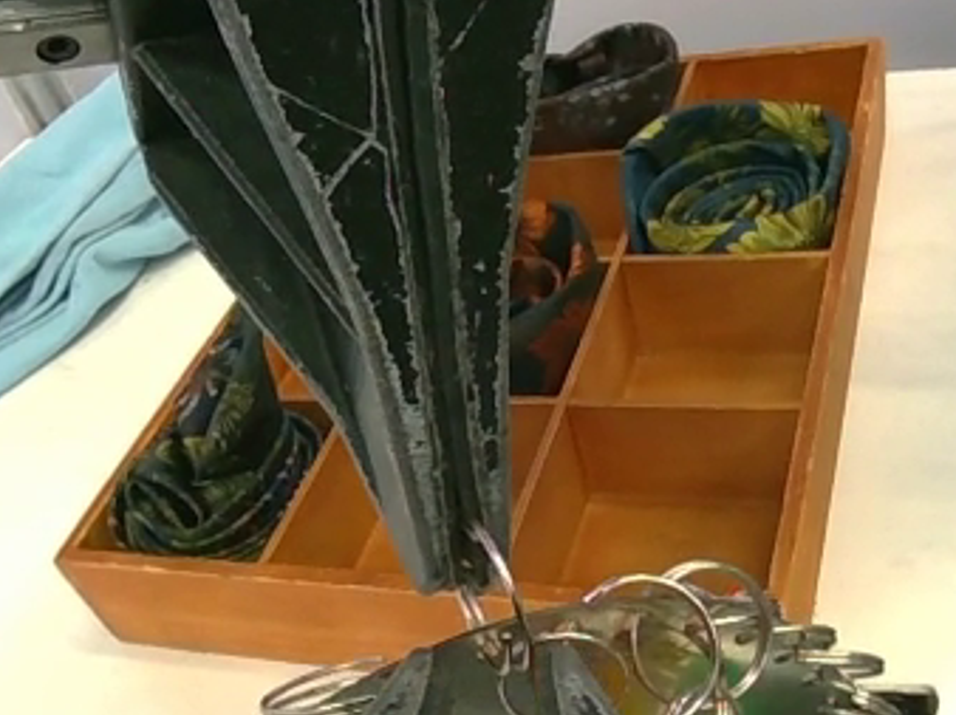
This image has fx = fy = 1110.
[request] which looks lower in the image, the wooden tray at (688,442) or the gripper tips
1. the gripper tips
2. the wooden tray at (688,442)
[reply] 1
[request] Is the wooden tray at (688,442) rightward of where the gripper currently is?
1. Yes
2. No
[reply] 1
